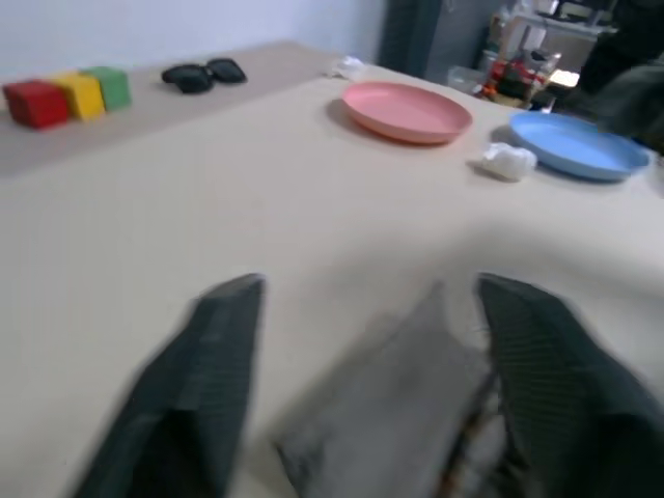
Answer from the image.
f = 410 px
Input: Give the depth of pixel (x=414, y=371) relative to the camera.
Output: 9.8 in
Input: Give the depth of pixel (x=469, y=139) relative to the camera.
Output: 22.9 in
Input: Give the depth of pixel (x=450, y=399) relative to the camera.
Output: 9.4 in
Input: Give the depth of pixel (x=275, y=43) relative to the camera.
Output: 33.4 in
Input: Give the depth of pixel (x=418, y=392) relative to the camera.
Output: 9.4 in
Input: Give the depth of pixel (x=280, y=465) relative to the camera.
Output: 7.6 in
